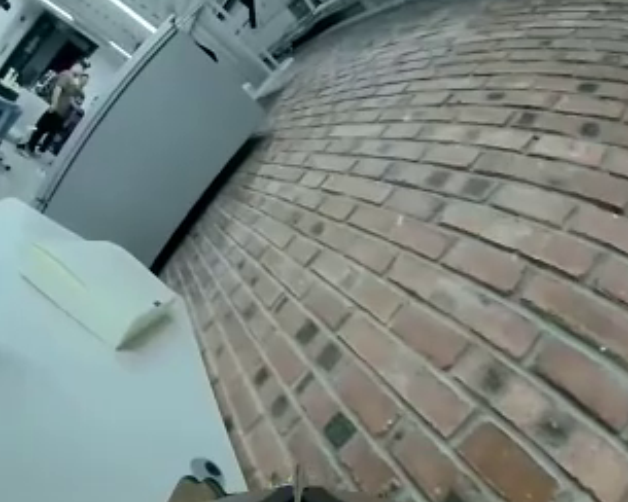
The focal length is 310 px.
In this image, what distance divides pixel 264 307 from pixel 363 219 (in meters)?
0.277

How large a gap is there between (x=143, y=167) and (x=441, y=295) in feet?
3.978

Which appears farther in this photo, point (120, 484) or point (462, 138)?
point (462, 138)

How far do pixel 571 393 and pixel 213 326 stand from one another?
0.744 m

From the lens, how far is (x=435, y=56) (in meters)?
0.866

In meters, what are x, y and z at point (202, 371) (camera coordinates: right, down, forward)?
(-0.252, 0.261, 0.634)

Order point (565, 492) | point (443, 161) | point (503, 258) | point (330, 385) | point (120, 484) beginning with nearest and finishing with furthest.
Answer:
point (565, 492) < point (120, 484) < point (503, 258) < point (330, 385) < point (443, 161)

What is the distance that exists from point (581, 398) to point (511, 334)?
4.09 inches

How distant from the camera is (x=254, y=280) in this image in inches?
29.64

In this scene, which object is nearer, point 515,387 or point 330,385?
point 515,387

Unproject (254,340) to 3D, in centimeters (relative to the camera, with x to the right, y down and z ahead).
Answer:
(-12.4, 18.1, 61.1)

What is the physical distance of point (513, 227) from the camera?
0.396 m

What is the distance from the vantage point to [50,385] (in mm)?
298

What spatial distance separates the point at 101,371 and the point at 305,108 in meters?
1.242

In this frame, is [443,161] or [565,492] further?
[443,161]

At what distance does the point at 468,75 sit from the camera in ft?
2.291

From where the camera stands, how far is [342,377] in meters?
0.422

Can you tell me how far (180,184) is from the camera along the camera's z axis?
1.270 m

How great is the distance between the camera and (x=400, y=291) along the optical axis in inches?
17.89

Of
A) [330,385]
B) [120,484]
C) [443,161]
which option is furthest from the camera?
[443,161]

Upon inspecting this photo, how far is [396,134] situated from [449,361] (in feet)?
1.835

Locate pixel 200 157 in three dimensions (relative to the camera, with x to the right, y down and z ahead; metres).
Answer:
(-0.463, -0.402, 1.280)

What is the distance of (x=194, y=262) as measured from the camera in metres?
1.125
